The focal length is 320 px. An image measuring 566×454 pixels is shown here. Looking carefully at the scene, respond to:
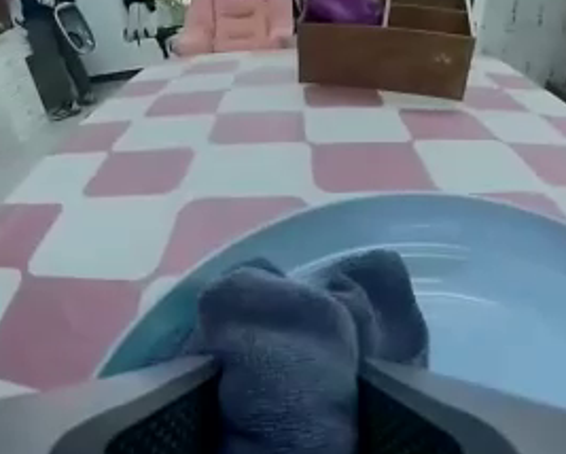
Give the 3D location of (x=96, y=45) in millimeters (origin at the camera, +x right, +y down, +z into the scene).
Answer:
(-2016, -1900, 2847)

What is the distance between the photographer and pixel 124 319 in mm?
147

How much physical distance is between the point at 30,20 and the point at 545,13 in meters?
4.427

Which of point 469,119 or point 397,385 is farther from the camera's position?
point 469,119

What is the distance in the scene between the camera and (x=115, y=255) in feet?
0.583

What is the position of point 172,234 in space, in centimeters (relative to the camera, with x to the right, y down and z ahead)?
(-6.6, 0.5, 18.8)

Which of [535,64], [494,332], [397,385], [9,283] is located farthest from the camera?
[535,64]

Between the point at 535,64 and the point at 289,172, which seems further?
the point at 535,64

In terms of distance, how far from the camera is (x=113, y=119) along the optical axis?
1.069 feet

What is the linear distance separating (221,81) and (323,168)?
23.9 cm

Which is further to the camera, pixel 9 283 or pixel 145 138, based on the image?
pixel 145 138

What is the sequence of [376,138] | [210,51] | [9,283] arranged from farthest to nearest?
[210,51] → [376,138] → [9,283]

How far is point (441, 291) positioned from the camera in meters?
0.140

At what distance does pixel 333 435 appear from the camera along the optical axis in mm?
76

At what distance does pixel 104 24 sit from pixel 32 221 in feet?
12.013

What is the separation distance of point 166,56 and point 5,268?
11.160ft

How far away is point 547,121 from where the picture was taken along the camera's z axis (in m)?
0.275

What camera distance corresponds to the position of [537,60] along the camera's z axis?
223.0 centimetres

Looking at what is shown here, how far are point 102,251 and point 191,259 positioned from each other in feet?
0.195

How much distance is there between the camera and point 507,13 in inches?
78.93

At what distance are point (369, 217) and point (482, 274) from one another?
6.1 cm

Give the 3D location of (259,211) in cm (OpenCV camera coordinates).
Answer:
(-1.5, -1.0, 19.9)

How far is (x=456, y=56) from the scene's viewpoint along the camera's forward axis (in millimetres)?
280
